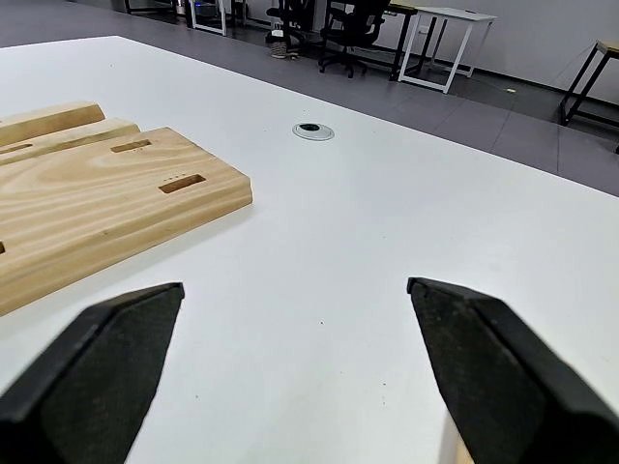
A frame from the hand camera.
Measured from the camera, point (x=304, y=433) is 5.6 in away.
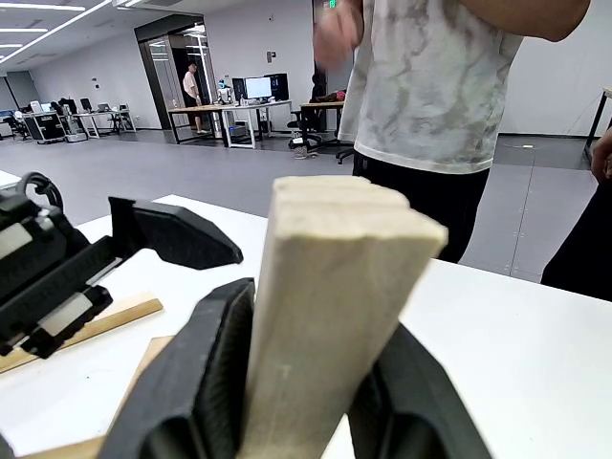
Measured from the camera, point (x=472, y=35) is 19.3 in away.
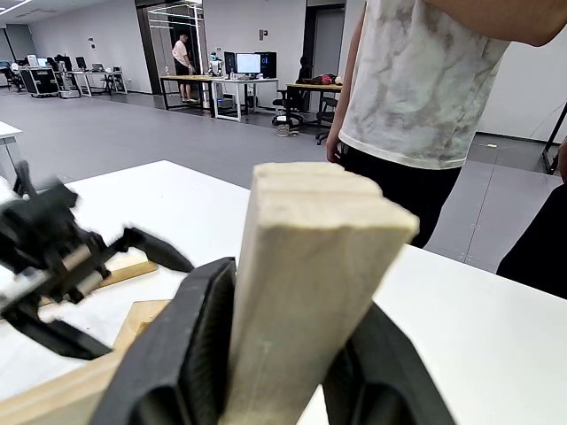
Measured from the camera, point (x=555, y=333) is 11.1 in away.
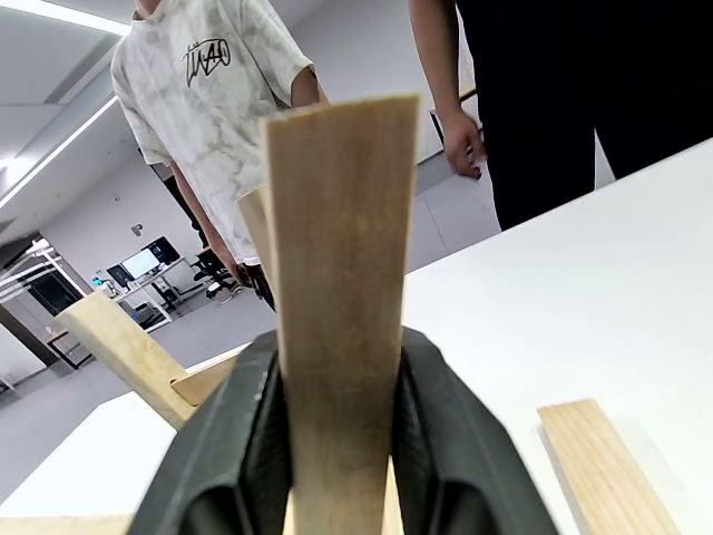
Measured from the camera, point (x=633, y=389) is 8.7 in away.
